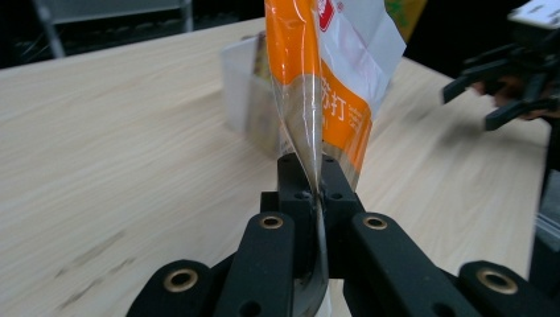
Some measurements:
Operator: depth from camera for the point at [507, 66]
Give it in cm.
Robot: Around 35.7 cm
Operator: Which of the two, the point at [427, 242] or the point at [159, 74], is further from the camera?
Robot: The point at [159, 74]
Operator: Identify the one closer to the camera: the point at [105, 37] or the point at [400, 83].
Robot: The point at [400, 83]
